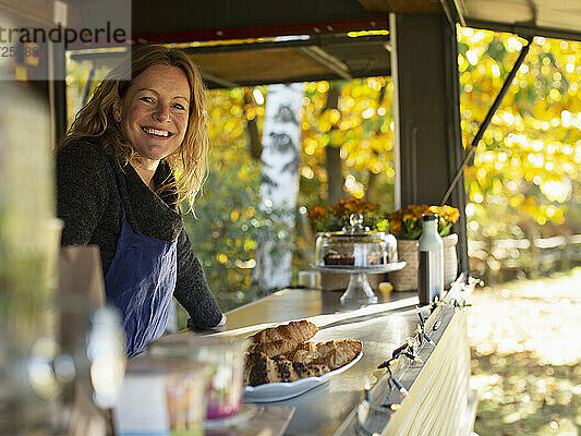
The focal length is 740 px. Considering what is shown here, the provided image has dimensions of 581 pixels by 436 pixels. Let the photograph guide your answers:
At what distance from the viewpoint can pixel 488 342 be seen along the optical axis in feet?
20.5

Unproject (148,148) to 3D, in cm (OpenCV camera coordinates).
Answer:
(-39, -19, 204)

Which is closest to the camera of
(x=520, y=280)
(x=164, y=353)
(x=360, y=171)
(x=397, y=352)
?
(x=164, y=353)

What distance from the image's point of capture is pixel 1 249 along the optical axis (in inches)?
21.5

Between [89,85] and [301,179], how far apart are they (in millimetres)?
1497

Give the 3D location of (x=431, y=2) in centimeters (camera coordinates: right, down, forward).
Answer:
(65, -99, 341)

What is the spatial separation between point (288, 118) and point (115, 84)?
9.00 feet

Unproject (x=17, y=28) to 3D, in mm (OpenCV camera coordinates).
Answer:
(-1471, -1021, 4019)

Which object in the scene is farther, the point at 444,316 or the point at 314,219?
the point at 314,219

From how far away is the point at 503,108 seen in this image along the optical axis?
21.3ft

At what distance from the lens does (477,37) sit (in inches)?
227

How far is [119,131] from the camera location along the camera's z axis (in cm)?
206

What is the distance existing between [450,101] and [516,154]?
324 cm

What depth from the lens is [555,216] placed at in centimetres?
733

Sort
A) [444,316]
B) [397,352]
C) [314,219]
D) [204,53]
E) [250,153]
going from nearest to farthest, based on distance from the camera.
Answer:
[397,352] < [444,316] < [314,219] < [204,53] < [250,153]

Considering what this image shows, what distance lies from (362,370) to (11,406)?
1.16 meters

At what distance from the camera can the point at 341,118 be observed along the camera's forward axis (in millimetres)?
5764

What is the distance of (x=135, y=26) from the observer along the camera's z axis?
160 inches

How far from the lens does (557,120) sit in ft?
21.3

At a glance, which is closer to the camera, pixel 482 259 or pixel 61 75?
pixel 61 75

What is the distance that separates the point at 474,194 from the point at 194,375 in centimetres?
646

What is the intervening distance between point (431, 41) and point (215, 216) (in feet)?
6.73

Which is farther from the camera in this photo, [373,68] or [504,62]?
[504,62]
